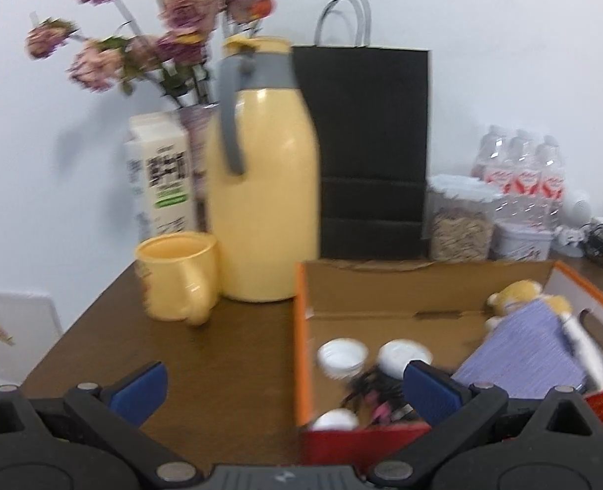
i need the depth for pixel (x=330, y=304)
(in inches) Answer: Roughly 15.8 in from the viewpoint.
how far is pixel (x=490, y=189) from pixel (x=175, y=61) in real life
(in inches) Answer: They're about 19.2 in apart.
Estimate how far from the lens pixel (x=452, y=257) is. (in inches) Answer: Depth: 21.9 in.
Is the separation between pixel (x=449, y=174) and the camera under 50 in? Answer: Yes.
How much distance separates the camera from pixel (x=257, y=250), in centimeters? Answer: About 42.5 cm from the camera.
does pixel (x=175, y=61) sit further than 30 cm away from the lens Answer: Yes.
